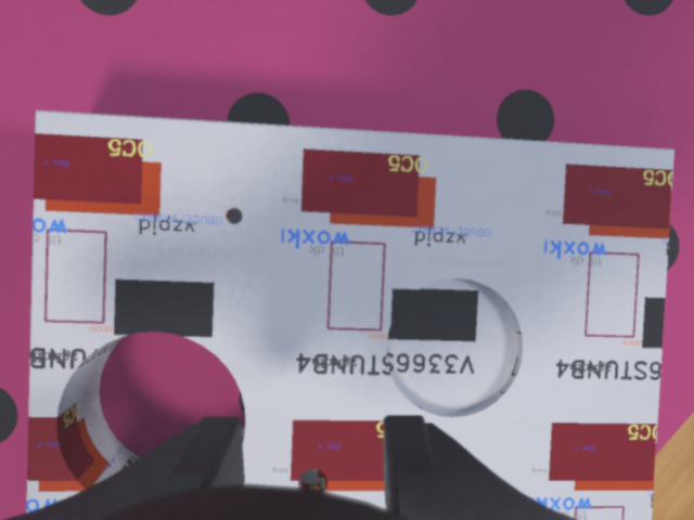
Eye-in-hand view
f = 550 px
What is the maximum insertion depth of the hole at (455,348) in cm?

Roughly 0.3 cm.

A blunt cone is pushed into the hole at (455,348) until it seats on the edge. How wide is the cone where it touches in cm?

Roughly 3.5 cm.

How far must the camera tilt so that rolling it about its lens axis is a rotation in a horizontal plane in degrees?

Roughly 6 degrees.

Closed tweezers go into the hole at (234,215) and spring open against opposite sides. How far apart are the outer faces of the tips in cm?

Roughly 0.4 cm.

